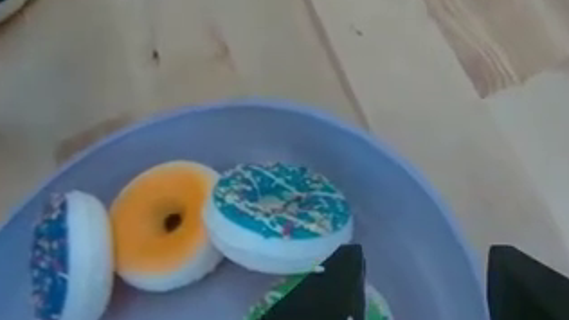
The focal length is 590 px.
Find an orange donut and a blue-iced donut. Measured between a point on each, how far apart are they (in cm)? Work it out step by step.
Orange donut: at (166, 254), depth ≈ 20.0 cm
Blue-iced donut: at (279, 216), depth ≈ 18.1 cm
Gap across the image ≈ 4.4 cm
Depth gap = 20.0 − 18.1 = 1.9 cm
Total distance = √(gap across the image² + depth gap²) = √(4.4² + 1.9²) = 4.8 cm
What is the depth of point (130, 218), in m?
0.21
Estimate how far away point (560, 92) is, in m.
0.22
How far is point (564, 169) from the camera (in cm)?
20.6
